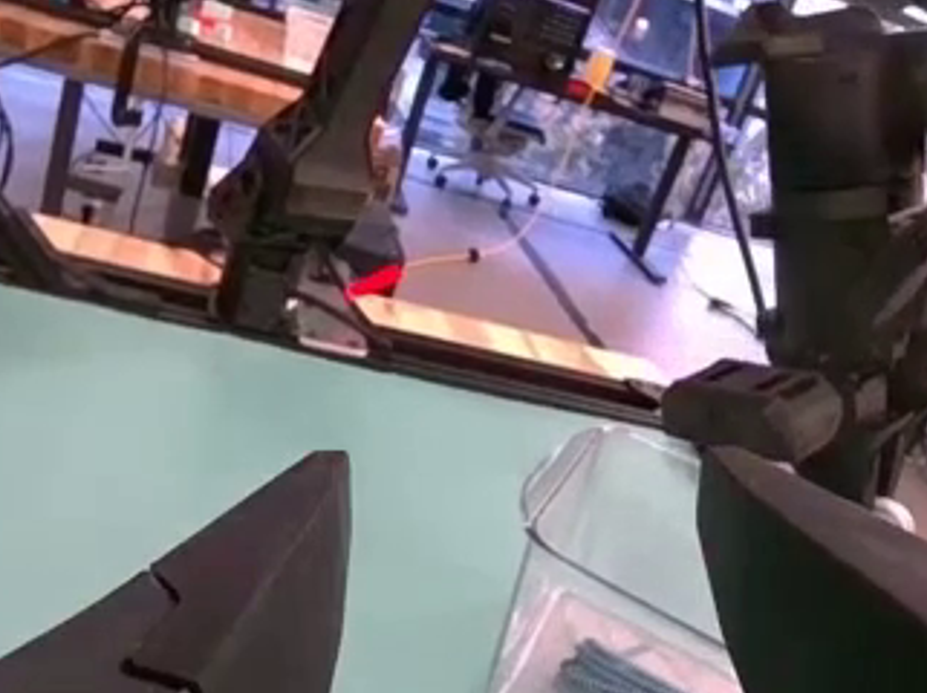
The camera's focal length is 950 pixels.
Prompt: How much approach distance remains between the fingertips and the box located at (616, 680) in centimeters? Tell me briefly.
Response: Estimated 24.6 cm.

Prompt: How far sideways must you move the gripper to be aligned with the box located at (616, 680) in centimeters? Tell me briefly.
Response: Around 5.9 cm right.

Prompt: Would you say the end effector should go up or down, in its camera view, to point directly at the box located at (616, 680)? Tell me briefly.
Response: Down, in its own frame.

